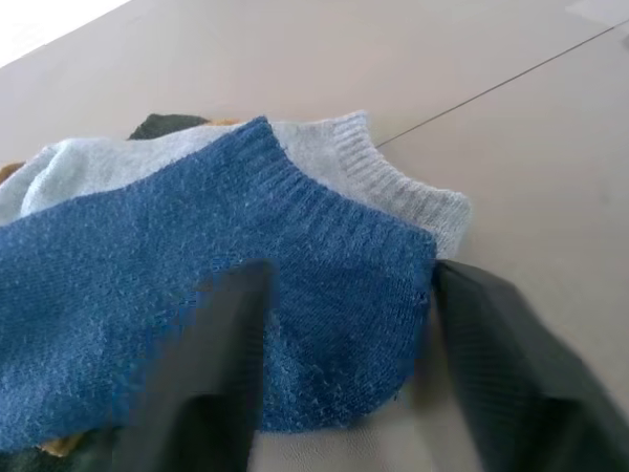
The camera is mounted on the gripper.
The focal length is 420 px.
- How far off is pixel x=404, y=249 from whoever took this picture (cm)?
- 10.8 cm
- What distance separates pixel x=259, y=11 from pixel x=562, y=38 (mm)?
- 223 mm
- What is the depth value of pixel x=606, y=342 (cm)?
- 8.8 cm
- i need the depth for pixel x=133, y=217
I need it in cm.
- 13.6 cm
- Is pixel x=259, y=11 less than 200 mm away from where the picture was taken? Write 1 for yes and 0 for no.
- 0
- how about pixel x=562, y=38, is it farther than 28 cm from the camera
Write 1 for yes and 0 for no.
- 0
